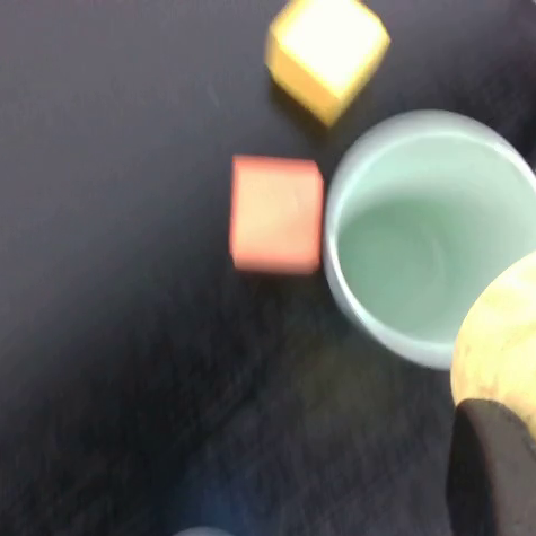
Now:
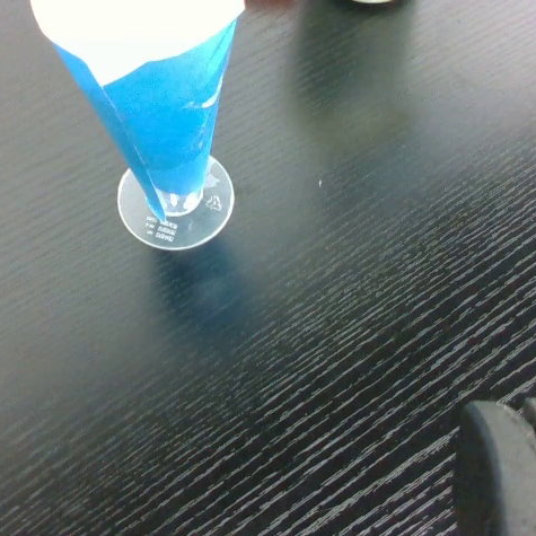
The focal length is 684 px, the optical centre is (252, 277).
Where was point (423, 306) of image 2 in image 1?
out of view
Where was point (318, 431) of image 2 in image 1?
out of view
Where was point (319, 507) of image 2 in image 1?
out of view
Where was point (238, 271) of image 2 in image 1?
out of view
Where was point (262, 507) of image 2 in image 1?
out of view
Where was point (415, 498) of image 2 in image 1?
out of view
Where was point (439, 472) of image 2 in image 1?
out of view
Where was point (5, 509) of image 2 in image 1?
out of view
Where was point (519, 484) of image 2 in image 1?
on the gripper
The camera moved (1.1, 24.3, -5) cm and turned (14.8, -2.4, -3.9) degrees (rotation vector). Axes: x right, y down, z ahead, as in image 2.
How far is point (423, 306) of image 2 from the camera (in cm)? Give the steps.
Same point in image 1: out of view, so can't triangulate
Depth ≈ 29.4 cm
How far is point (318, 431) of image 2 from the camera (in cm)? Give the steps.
Same point in image 1: out of view, so can't triangulate
Depth ≈ 27.2 cm
